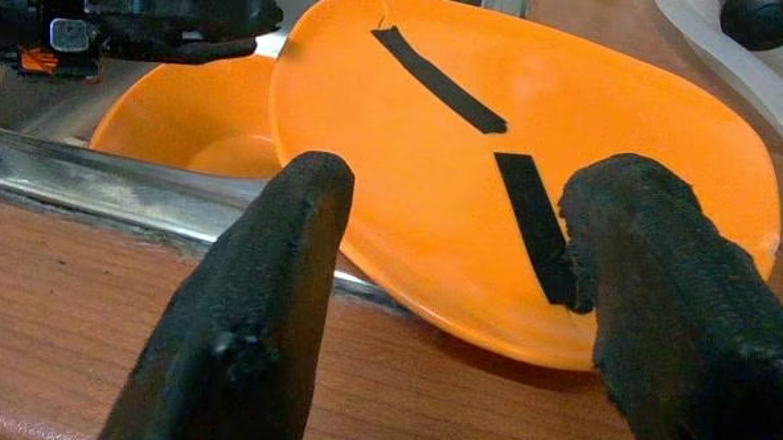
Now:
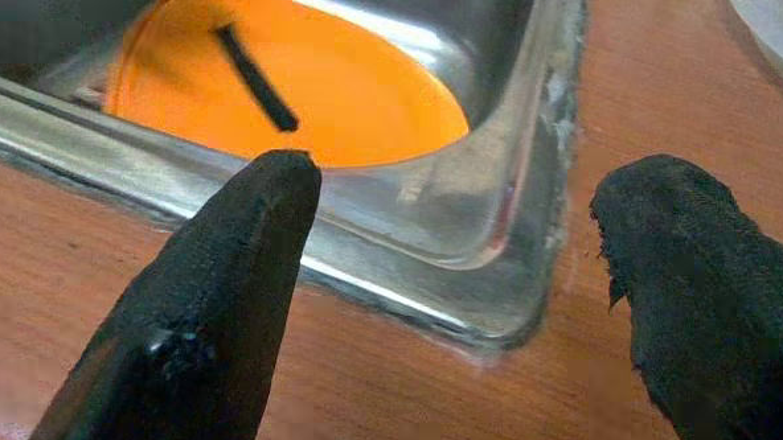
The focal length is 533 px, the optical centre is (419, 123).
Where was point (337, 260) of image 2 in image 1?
hidden
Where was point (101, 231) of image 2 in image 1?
[86, 249]
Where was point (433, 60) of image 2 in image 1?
hidden
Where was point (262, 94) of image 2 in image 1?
moved
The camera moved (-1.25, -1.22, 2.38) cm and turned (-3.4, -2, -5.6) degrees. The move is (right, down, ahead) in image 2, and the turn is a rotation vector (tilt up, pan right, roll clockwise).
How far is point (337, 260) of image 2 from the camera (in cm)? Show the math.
Same point in image 1: hidden, so can't triangulate
Depth by eye ~ 16.0 cm
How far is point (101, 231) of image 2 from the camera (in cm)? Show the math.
Same point in image 1: (86, 249)
Lens distortion: small
Corrected for the turn = (86, 249) rotated by (3.4, 2, 5.6) degrees = (106, 183)
Parallax in y = 183 - 231 = -48 px
Pixels from centre = 183 - 123 = 60 px
Depth = (focal length * move down - pixels from centre * move ahead) / parallax = (533 * (-1.22) - 60 * 2.38) / (-48) = (-650.26 - 142.8) / (-48) = -793.06 / (-48) = 16.5 cm
